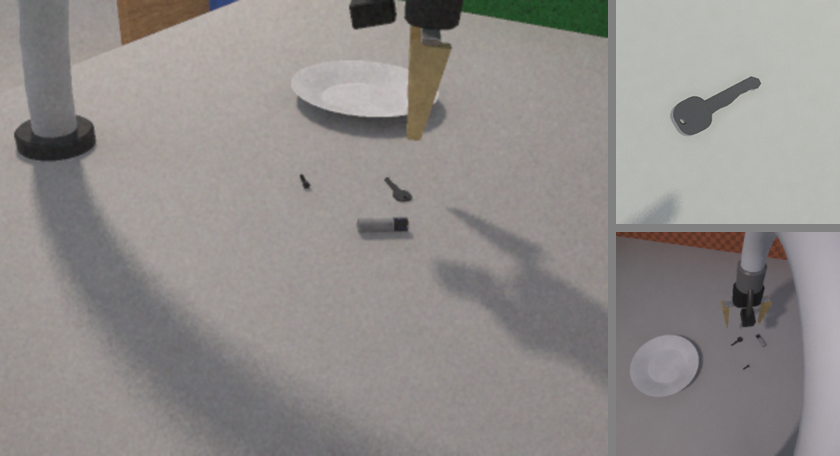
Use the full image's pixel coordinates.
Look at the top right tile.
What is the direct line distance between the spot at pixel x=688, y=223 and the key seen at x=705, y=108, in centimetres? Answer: Around 7.3 cm.
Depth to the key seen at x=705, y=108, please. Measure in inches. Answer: Around 7.2 in.
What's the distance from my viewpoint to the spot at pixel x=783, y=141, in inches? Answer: Around 7.6 in.
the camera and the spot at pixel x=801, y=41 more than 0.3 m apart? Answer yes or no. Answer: no
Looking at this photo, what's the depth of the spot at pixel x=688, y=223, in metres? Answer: I'd say 0.203 m.
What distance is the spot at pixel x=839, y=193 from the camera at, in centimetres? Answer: About 20.2 cm.
